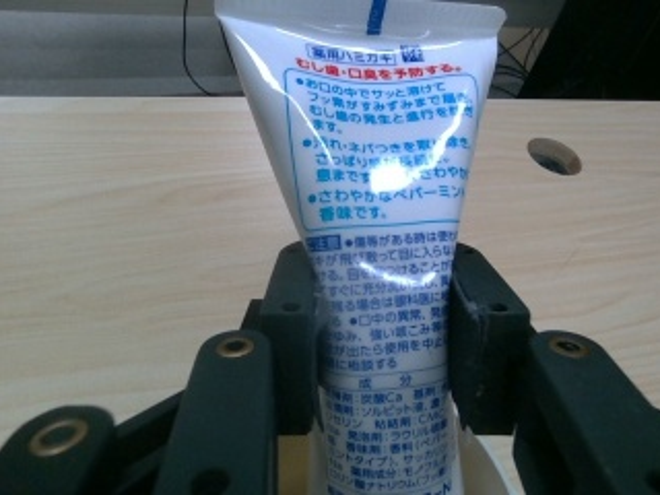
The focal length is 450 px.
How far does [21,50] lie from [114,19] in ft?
0.822

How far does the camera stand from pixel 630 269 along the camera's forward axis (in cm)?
31.1

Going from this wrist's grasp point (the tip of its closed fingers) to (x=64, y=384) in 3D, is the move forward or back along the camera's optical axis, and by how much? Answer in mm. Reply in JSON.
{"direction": "forward", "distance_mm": 90}

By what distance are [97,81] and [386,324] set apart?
1460mm

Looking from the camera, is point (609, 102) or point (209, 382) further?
point (609, 102)

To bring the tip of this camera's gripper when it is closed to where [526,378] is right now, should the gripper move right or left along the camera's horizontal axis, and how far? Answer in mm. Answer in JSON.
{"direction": "right", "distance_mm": 22}

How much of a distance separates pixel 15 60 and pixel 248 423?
4.860ft

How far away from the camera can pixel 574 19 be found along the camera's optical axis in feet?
4.200

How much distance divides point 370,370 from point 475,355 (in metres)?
0.020

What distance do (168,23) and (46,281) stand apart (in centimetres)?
121.4

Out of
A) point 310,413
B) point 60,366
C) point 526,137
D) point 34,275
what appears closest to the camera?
point 310,413

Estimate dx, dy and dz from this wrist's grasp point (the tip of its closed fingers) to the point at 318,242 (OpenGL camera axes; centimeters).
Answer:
(-1.3, 0.9, 2.6)

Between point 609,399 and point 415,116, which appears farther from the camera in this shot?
point 415,116

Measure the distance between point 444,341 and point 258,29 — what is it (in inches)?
2.75

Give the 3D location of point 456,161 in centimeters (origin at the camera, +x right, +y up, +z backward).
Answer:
(2.5, 1.7, -8.7)

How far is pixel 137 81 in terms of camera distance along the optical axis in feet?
4.314

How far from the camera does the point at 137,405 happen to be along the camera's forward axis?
20.3 cm

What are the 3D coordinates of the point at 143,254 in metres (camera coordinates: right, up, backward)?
(-0.106, -0.004, -0.254)

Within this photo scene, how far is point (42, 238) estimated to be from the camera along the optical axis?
9.86 inches

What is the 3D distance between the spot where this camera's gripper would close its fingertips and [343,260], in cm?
2.9

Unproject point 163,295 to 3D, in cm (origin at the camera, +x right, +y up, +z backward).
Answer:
(-8.9, -2.6, -24.0)

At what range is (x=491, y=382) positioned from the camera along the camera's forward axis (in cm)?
7.9

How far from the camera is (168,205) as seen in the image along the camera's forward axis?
28.0cm

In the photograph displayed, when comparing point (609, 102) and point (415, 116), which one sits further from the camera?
point (609, 102)

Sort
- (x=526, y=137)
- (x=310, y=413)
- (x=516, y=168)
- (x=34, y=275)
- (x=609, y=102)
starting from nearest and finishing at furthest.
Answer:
(x=310, y=413), (x=34, y=275), (x=516, y=168), (x=526, y=137), (x=609, y=102)

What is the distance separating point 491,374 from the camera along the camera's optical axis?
79mm

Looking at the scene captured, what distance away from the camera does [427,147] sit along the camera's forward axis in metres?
0.086
